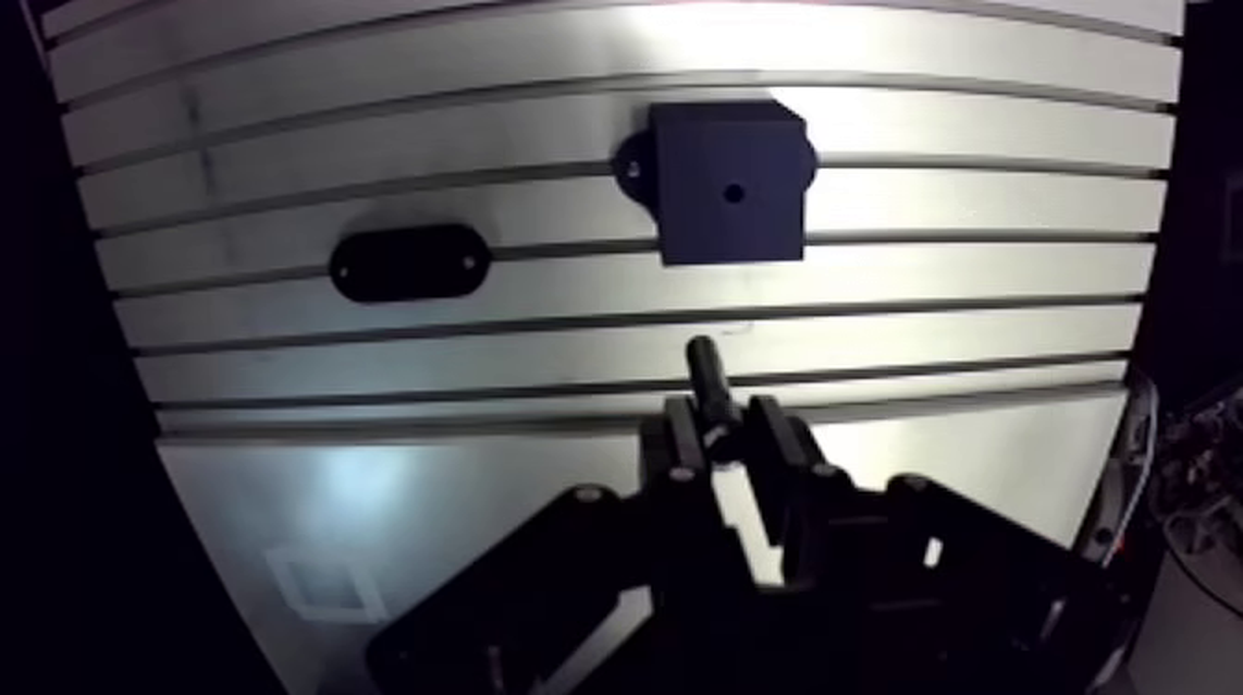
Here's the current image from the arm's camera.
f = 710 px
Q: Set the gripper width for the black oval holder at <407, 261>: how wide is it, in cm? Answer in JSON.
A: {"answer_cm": 4.6}
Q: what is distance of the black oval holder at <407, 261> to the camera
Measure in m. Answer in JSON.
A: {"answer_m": 0.420}
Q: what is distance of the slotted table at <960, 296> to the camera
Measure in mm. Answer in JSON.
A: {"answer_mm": 436}
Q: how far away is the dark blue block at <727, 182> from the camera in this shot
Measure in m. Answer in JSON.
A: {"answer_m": 0.337}
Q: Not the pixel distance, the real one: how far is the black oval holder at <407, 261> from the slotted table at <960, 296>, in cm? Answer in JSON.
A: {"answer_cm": 36.3}
